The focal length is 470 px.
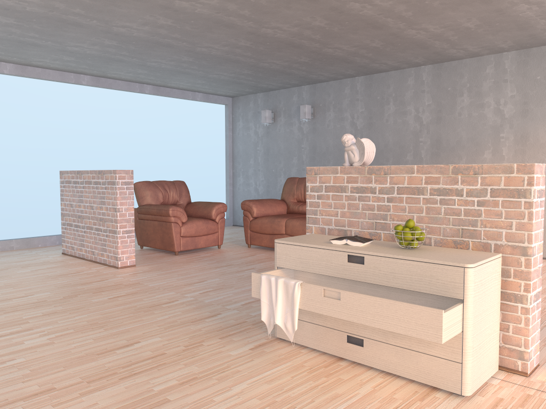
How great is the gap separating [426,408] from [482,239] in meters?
0.92

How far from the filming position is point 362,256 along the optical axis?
2465 mm

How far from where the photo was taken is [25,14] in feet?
14.2

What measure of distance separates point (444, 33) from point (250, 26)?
2035 mm

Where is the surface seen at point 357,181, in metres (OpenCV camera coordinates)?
(0.53, -0.14, 2.96)

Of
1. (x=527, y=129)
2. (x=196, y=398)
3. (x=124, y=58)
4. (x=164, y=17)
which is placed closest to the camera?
(x=196, y=398)

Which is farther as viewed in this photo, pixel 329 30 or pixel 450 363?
pixel 329 30

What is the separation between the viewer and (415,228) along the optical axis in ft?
8.08

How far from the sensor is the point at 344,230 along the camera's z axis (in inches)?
120

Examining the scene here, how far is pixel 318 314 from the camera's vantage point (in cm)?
265

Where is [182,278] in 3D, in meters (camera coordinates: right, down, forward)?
(-0.87, 0.72, 4.57)

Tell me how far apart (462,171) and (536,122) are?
3.74 metres

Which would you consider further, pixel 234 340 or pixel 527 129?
pixel 527 129

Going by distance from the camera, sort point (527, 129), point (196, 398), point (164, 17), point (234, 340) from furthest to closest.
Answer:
point (527, 129)
point (164, 17)
point (234, 340)
point (196, 398)

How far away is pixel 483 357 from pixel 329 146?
18.4ft

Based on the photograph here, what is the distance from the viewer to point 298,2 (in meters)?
4.04

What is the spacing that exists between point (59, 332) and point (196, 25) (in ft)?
10.2

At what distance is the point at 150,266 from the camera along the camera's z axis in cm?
521

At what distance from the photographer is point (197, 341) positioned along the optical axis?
286 cm

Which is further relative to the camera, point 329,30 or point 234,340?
point 329,30

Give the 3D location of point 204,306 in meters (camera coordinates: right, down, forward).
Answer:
(-0.52, 0.78, 3.61)

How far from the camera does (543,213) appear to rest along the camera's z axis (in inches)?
95.3

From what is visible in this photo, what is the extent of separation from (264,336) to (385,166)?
4.19 ft
